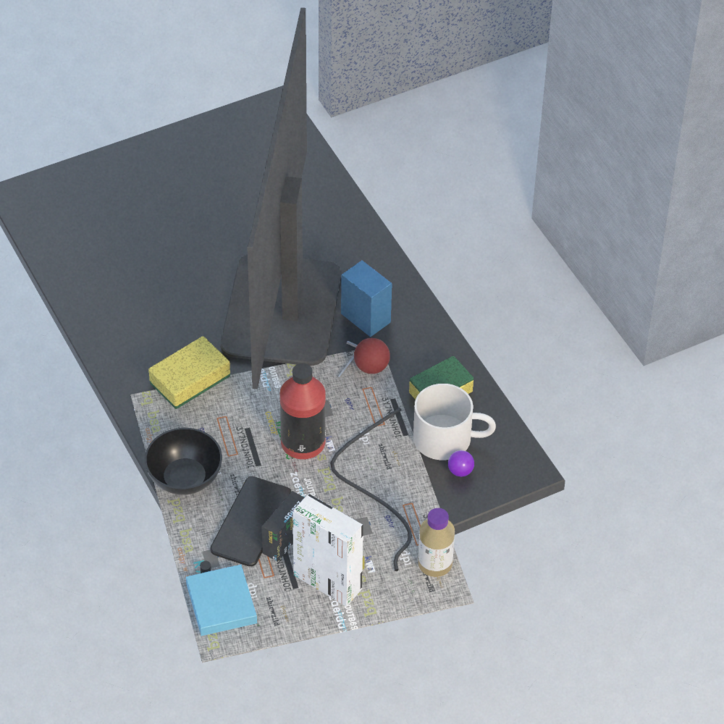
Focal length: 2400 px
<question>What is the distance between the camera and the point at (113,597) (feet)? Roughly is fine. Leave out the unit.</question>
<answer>15</answer>
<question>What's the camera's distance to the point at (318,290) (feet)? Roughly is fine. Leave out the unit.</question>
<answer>13</answer>
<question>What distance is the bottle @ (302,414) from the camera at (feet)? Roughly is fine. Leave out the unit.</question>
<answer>12</answer>
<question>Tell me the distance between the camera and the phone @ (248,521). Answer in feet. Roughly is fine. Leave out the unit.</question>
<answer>12</answer>
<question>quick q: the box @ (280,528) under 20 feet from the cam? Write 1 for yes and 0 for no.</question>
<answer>1</answer>
